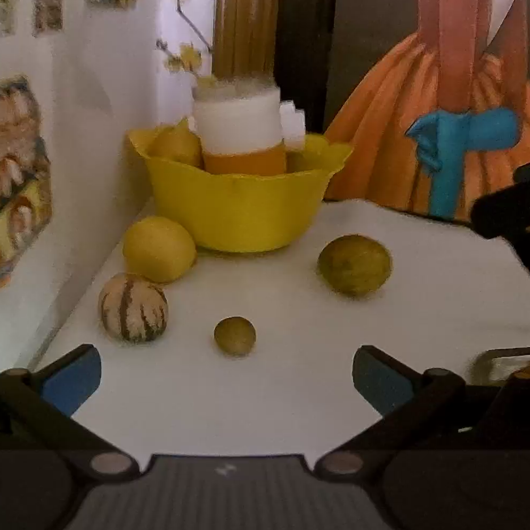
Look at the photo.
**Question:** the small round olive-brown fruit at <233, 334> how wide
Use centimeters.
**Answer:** around 2.9 centimeters

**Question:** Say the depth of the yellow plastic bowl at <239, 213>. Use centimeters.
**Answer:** around 33.3 centimeters

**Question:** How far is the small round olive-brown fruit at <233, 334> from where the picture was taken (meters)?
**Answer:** around 0.266 meters

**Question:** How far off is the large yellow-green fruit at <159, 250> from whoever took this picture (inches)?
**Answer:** around 12.5 inches

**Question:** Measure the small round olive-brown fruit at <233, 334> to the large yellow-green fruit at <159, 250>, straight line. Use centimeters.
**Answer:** around 9.8 centimeters

